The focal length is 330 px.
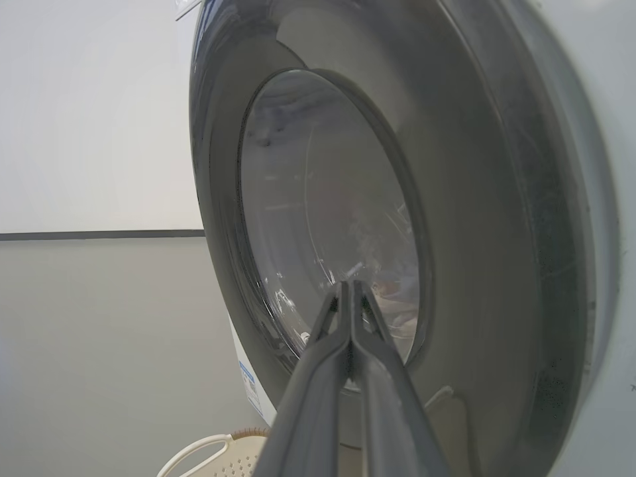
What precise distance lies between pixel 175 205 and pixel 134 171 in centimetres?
20.7

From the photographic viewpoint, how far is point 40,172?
1.356 metres

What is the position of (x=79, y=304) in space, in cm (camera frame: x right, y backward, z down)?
(-74.0, -105.0, 20.5)

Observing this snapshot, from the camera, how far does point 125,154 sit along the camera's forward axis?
1369 mm

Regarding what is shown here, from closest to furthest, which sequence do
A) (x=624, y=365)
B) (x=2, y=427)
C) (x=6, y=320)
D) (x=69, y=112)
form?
(x=624, y=365), (x=2, y=427), (x=6, y=320), (x=69, y=112)

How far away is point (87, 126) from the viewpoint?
1306mm

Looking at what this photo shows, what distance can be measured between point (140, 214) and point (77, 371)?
0.845m

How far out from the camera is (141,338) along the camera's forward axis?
2.926 feet

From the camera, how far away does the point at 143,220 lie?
150.0 cm

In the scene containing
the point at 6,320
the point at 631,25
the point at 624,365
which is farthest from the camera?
the point at 6,320

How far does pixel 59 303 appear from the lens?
1.054 m

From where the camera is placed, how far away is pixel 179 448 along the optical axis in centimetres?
59.4

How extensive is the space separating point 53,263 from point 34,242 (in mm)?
297

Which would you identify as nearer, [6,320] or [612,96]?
[612,96]

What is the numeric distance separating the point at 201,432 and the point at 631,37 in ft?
2.471

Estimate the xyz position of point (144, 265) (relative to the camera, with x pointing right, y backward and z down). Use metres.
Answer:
(-0.660, -1.286, 0.103)

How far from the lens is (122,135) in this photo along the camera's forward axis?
1330 millimetres

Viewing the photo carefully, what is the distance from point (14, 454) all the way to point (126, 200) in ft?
3.488

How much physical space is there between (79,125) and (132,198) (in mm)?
333

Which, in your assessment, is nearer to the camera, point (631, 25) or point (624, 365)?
point (631, 25)

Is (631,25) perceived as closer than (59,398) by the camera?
Yes

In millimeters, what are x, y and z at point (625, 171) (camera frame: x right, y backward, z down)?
(101, -99, -22)

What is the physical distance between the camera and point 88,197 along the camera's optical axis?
4.711ft
